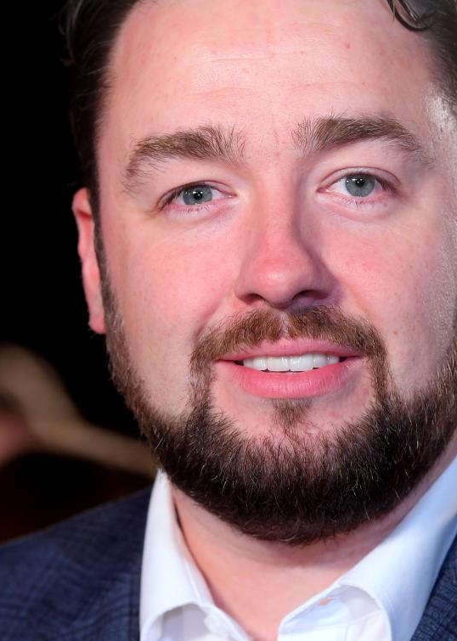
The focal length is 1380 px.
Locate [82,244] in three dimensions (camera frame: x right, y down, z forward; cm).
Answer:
(-22, -11, 208)

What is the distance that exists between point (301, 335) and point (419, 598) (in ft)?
1.25

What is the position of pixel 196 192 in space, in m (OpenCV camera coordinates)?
(-0.04, -0.16, 1.78)

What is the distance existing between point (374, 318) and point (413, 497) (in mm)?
259

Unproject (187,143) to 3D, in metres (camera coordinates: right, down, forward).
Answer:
(-0.05, -0.22, 1.75)

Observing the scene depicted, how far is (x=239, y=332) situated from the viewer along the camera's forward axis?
5.59 feet

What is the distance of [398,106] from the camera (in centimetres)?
175

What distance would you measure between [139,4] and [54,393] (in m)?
2.15

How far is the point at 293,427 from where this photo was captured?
5.59 feet

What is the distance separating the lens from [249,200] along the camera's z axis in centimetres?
173

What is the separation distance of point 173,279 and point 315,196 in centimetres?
21

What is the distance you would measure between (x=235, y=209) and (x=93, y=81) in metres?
0.35

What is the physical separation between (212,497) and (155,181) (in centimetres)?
42

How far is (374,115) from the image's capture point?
1.73 meters

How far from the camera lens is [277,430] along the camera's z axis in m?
1.71

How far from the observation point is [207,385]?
68.8 inches

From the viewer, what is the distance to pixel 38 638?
1.96 meters

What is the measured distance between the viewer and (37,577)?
2.07 meters
